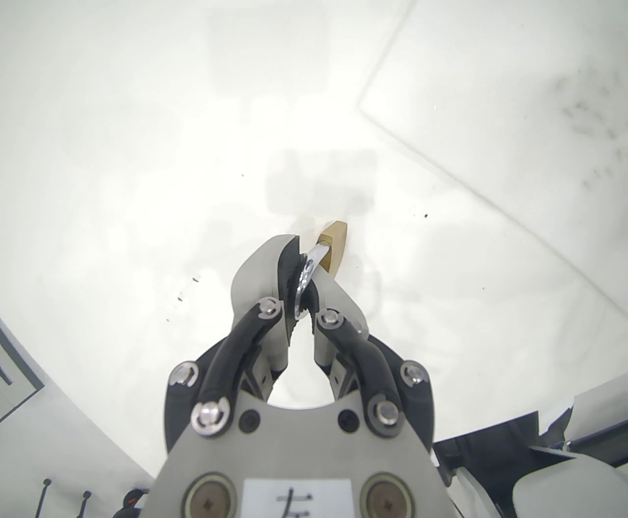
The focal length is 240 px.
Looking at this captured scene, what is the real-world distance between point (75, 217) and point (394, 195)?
0.227 m

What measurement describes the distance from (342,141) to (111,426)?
1.264ft

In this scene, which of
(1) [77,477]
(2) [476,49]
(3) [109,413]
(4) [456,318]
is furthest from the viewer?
(1) [77,477]

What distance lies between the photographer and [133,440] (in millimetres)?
265

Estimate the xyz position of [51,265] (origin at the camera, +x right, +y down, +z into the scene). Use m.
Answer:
(-0.209, 0.006, 0.180)

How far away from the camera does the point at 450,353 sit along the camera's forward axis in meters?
0.190

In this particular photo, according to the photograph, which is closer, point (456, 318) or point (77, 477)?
point (456, 318)

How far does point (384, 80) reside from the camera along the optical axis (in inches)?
4.93

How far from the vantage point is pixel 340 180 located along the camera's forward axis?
0.146m

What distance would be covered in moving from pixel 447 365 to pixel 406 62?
0.221 m

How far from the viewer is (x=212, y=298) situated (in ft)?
0.599

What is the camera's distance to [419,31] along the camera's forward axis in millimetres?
115

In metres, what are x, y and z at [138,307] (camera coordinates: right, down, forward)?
(-0.139, 0.041, 0.190)

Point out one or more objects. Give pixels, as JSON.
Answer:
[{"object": "brass lock", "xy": [336, 243]}]

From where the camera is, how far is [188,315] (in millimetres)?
190

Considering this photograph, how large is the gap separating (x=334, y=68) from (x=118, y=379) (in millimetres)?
320

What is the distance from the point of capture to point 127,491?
59.44 inches

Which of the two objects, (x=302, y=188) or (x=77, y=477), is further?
(x=77, y=477)
